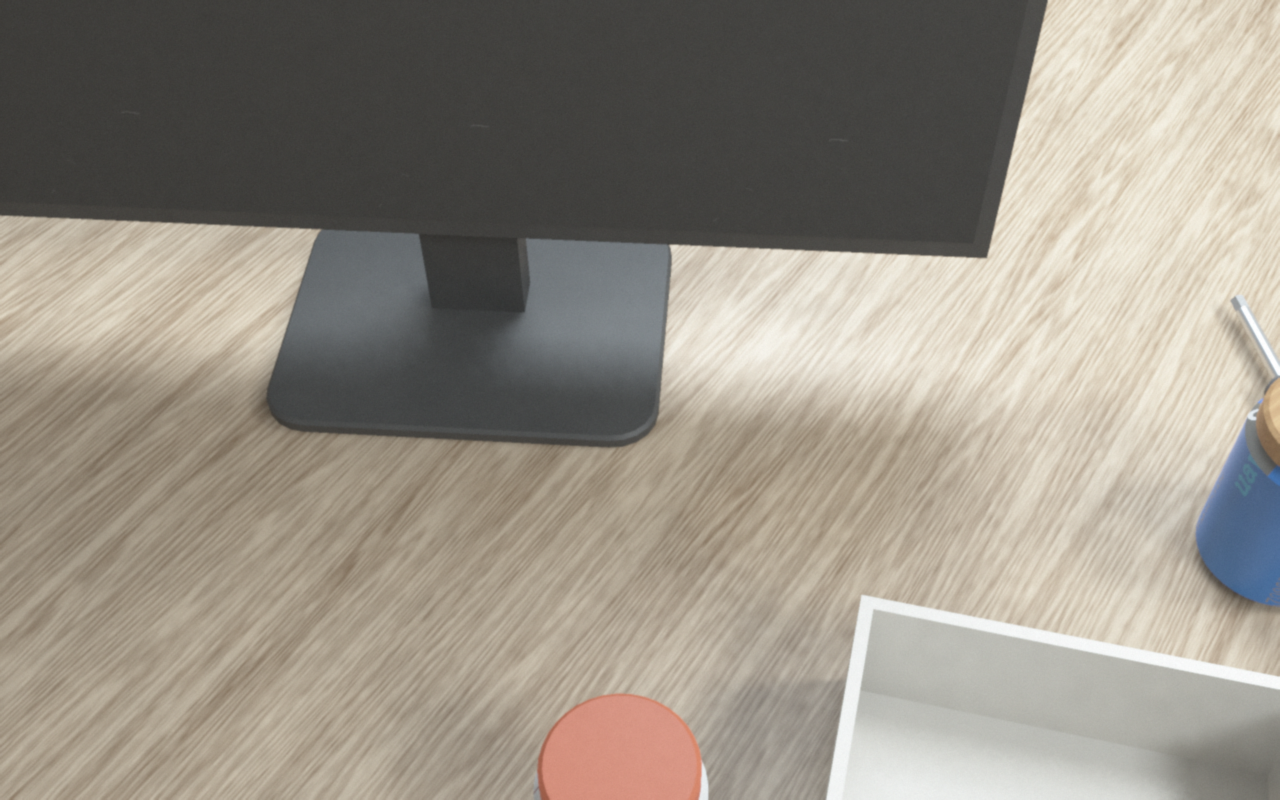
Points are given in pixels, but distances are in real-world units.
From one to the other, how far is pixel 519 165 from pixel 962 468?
0.936 ft

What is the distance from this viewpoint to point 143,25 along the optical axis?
0.696 meters

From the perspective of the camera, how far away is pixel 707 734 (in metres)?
0.680

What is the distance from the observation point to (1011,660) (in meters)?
0.640

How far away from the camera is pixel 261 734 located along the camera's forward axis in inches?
26.89

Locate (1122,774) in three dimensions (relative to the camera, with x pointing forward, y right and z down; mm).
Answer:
(661, 220, 171)

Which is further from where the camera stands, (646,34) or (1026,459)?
(1026,459)

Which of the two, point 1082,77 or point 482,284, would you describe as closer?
point 482,284

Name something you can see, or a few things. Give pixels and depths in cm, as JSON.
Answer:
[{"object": "monitor", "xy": [510, 166], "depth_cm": 74.7}]

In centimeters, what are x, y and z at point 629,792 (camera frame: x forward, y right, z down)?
(52.3, -0.4, 14.2)

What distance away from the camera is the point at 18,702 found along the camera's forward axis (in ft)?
2.282

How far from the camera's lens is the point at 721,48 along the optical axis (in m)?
0.681

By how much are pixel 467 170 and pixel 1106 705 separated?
1.333ft

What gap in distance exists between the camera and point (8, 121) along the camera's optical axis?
749 millimetres

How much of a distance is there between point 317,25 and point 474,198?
12.4 centimetres

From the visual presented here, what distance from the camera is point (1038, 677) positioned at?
2.118 ft

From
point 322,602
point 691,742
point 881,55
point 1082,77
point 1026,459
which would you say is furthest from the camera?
point 1082,77

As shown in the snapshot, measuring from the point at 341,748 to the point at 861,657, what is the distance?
9.73 inches
